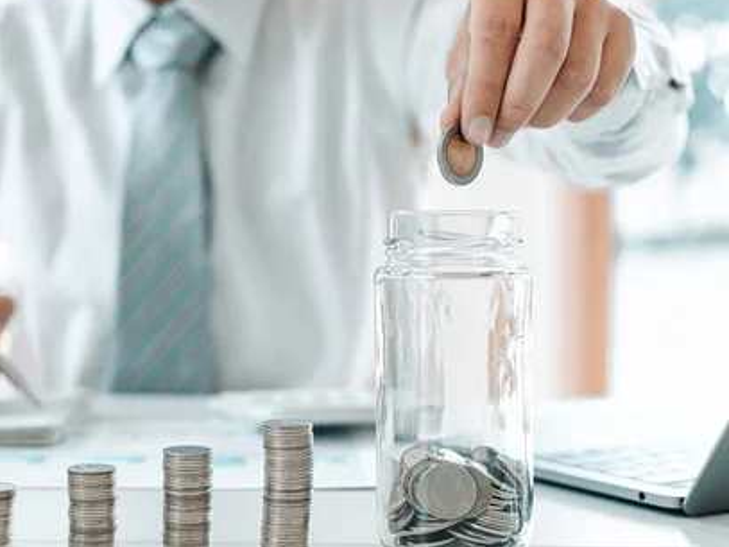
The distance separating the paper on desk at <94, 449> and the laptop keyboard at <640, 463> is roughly 31.5 cm.
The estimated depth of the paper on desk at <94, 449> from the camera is 119.1 cm.
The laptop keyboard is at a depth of 109.3 cm.
